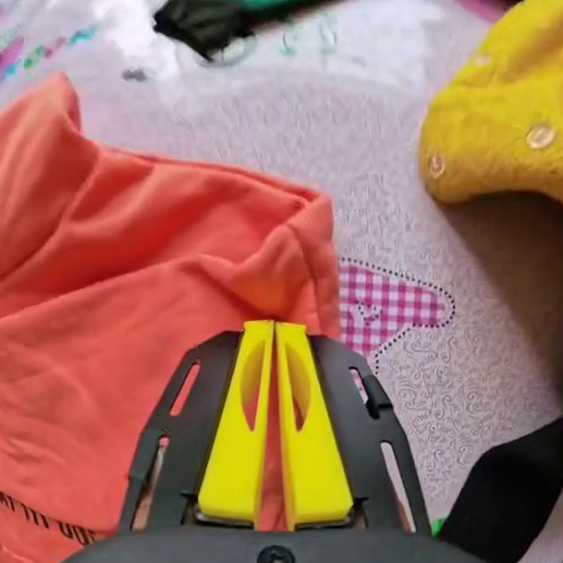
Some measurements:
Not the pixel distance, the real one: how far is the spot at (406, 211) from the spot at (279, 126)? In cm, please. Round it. ~13 cm
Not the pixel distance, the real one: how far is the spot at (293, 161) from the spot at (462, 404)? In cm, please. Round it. ~23 cm
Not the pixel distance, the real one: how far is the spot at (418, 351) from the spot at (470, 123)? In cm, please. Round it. ~17 cm
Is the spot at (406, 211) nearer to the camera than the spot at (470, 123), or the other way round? The spot at (470, 123)
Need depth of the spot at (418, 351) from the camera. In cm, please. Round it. ~21 cm
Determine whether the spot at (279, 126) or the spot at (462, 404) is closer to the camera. The spot at (462, 404)
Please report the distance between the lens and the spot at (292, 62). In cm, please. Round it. ~25 cm
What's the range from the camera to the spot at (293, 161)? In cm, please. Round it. ~24 cm
